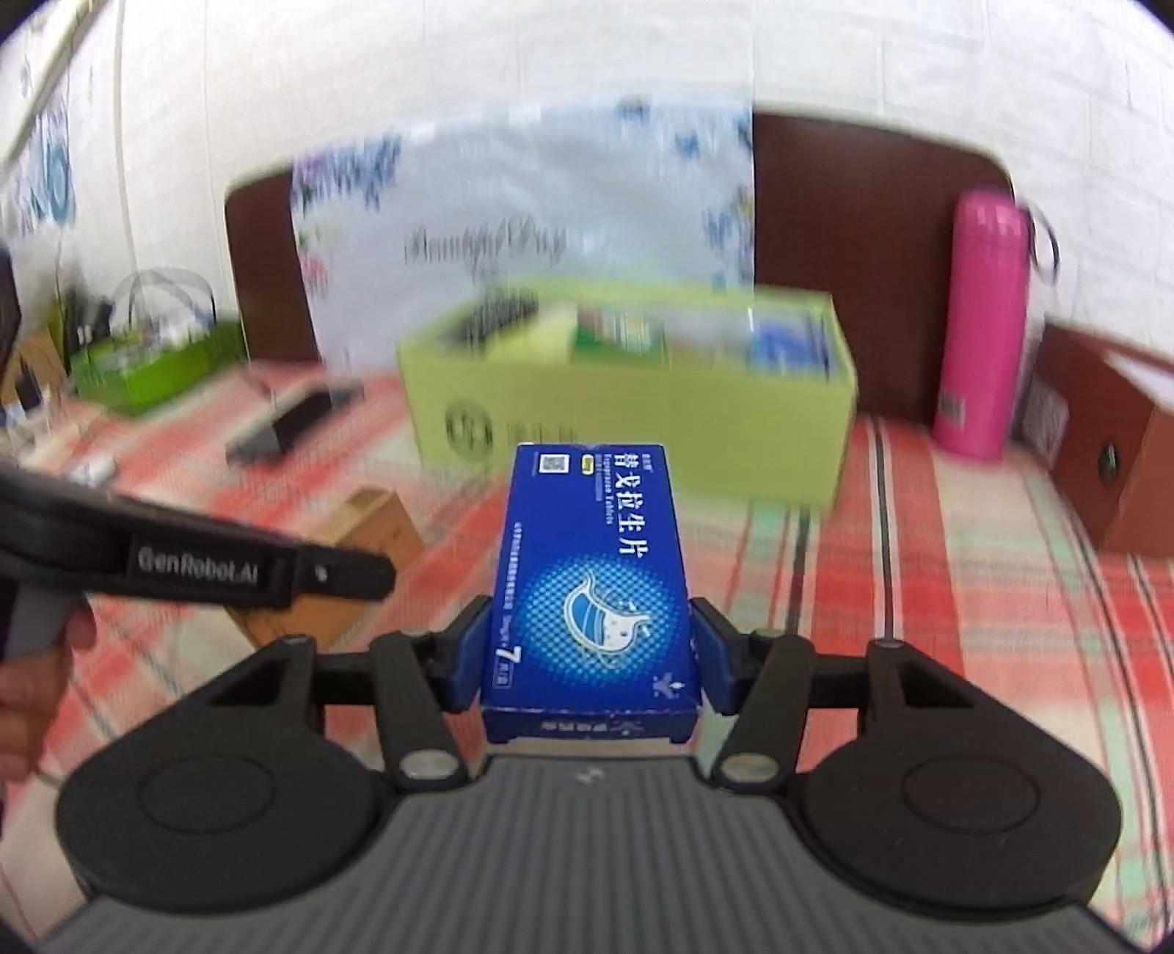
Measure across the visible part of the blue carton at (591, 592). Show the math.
True span: about 4.9 cm
Edge pixels: (494, 594), (686, 592)
Span in pixels = sqrt((686 - 494)^2 + (594 - 592)^2) = 192 px
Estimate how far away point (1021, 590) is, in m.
0.23
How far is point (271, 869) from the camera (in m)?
0.03
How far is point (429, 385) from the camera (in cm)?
34.1
